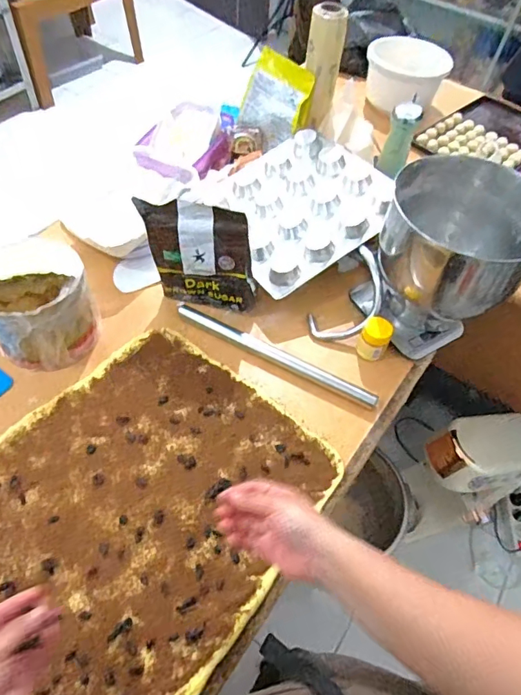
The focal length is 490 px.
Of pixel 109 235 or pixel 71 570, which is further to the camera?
pixel 109 235

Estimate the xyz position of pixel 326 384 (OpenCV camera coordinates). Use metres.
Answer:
(0.102, 0.057, 0.752)

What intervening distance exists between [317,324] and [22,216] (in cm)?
168.6

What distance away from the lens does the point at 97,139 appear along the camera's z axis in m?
2.04

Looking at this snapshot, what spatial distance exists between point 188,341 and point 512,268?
1.623 ft

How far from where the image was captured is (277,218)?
0.88 metres

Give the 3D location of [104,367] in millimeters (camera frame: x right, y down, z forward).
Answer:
(-240, 30, 745)

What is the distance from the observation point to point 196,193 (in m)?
0.94

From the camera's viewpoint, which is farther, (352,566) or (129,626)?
(129,626)

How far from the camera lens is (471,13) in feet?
7.31

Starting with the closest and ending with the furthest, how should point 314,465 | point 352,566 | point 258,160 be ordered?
1. point 352,566
2. point 314,465
3. point 258,160

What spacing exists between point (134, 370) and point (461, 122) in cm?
99.6

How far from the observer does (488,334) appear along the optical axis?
131.0cm

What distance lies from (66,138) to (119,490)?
188.1 centimetres

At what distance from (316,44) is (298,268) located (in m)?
0.43

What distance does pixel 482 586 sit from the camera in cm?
126.7

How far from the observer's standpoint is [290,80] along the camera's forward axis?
0.94 metres

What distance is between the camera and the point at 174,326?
0.80m

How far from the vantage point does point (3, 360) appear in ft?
2.45

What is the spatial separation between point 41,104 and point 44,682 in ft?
8.17

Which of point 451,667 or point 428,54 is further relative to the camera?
point 428,54

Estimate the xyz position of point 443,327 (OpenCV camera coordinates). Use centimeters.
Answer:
(29.7, -3.3, 78.6)

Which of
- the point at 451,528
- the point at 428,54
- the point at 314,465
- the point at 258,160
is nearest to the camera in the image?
the point at 314,465
